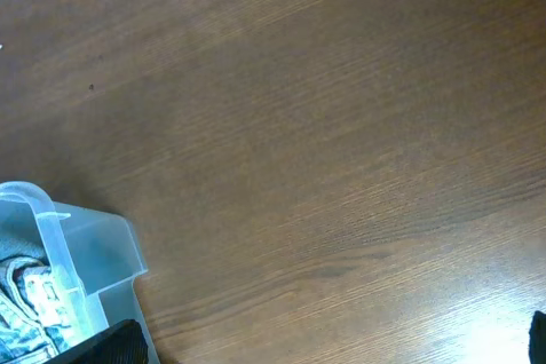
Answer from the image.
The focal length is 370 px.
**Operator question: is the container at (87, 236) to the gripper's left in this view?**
yep

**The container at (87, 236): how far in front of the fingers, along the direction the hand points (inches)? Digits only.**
7.3

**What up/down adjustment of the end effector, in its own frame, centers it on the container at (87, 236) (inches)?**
down 3.0

